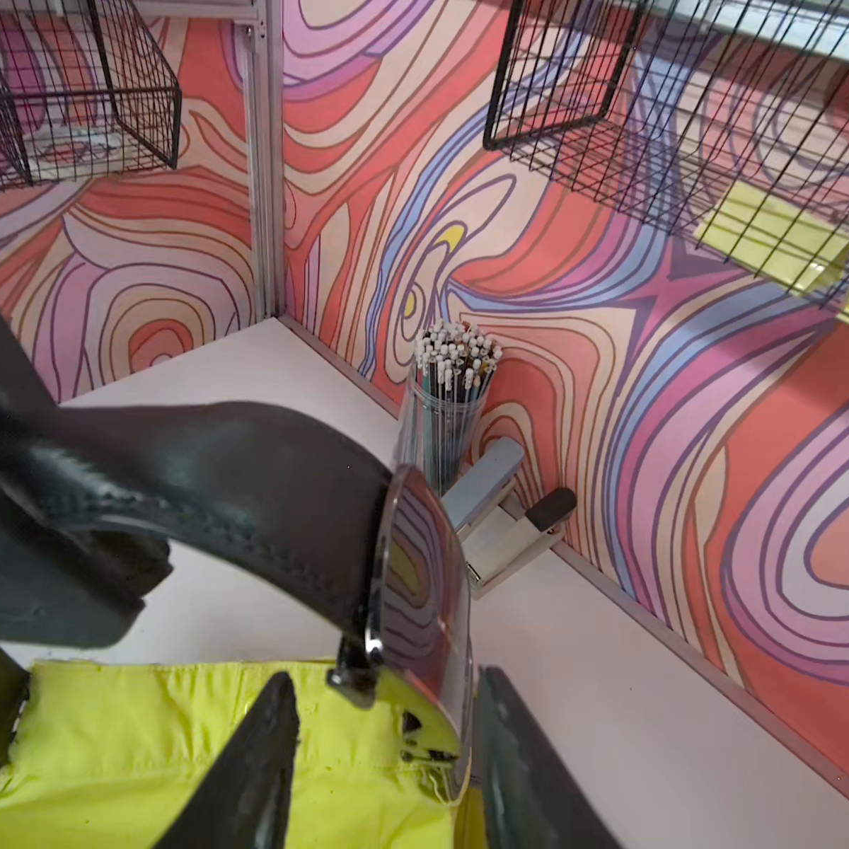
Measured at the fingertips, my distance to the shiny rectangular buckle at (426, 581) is 0.021 meters.
